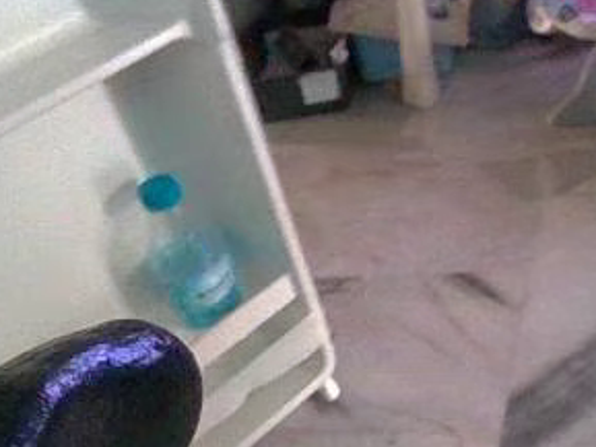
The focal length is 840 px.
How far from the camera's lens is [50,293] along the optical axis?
0.67 m

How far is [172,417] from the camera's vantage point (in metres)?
0.10

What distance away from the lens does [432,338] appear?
1195mm

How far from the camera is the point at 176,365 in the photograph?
99 millimetres

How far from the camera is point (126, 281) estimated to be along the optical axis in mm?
711

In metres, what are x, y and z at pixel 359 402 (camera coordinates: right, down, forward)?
(0.085, 0.250, 1.131)

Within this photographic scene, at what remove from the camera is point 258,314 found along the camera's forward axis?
704 mm

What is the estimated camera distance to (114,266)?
69.9cm

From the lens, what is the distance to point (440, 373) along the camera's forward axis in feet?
3.73

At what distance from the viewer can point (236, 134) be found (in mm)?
642

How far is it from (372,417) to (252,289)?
1.505ft

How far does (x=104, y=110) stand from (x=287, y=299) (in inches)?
8.33

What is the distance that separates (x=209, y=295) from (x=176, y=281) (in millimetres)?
29

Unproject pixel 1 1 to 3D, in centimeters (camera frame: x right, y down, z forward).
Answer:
(-19.0, -14.1, 57.4)

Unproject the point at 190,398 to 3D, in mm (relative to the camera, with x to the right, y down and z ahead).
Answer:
(-13, 22, 103)
